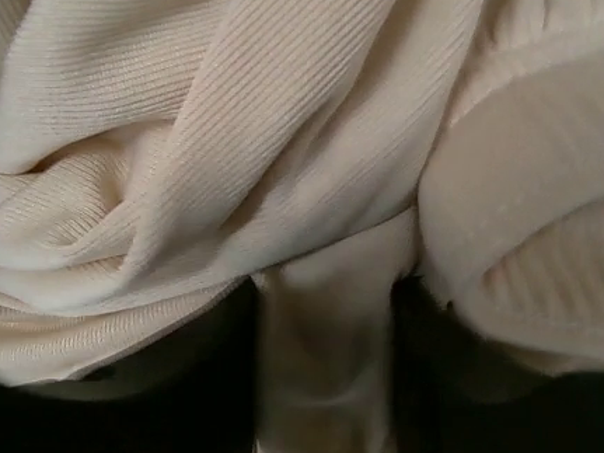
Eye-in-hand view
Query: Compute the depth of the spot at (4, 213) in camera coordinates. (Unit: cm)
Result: Roughly 10.8 centimeters from the viewpoint.
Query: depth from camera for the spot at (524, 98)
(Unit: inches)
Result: Around 3.3 inches.
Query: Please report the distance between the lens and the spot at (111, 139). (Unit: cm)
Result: 10.1 centimeters or so.
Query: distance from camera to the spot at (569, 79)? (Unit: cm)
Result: The spot at (569, 79) sits about 8.1 centimeters away.
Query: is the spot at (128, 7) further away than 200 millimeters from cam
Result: no
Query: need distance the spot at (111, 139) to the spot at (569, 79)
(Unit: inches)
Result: About 3.1 inches apart.
